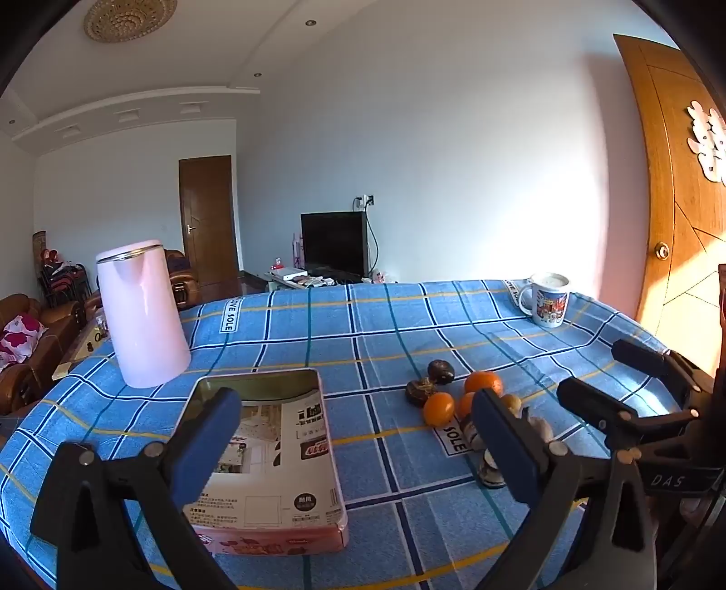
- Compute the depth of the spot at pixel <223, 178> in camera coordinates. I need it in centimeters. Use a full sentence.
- The spot at pixel <223, 178> appears at a camera distance of 374.2 centimeters.
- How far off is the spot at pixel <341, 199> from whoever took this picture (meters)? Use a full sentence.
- The spot at pixel <341, 199> appears at a camera distance of 2.047 meters.
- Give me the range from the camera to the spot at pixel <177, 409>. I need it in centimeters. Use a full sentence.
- The distance between the lens and the spot at pixel <177, 409> is 29.2 centimeters.
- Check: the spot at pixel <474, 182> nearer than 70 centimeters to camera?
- no
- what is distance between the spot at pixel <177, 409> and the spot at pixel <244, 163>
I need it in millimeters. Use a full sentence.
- The estimated distance from the spot at pixel <244, 163> to the spot at pixel <177, 409> is 4159 millimeters.
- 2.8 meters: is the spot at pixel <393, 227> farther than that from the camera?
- no
